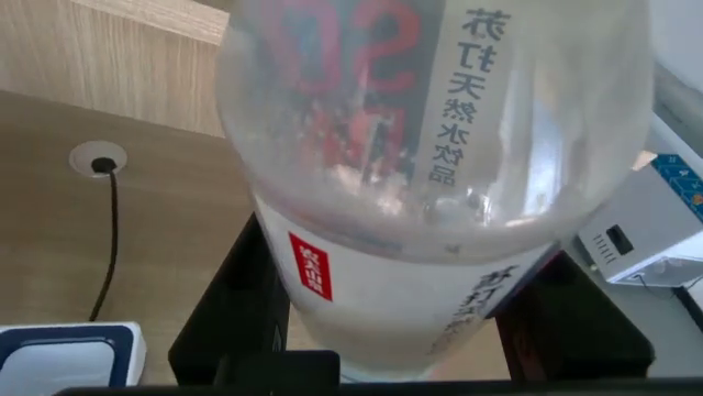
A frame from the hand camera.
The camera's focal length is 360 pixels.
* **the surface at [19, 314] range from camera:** 30.1 cm
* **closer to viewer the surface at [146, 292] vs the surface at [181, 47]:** the surface at [146, 292]
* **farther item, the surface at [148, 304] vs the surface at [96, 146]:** the surface at [96, 146]
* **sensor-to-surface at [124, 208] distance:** 39.7 cm
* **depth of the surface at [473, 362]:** 44.9 cm
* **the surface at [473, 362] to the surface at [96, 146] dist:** 54.7 cm
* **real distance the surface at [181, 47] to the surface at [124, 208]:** 19.8 cm
